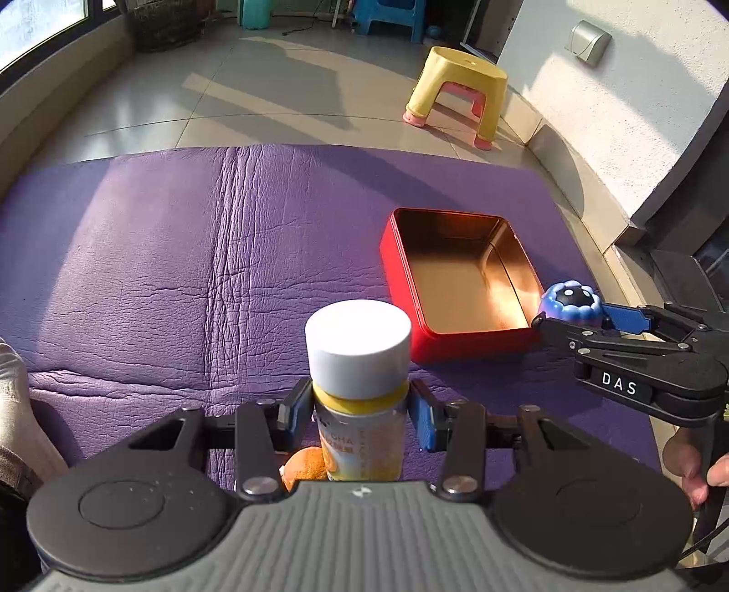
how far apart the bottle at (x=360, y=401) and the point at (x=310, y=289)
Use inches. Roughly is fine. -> 12 in
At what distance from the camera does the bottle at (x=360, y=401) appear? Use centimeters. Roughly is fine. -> 12 cm
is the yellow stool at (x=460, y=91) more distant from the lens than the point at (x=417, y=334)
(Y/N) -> Y
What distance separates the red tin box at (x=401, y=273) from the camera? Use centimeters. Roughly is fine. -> 38 cm
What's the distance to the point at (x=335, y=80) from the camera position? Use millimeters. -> 827 mm
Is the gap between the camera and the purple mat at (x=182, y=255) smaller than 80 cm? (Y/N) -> Y
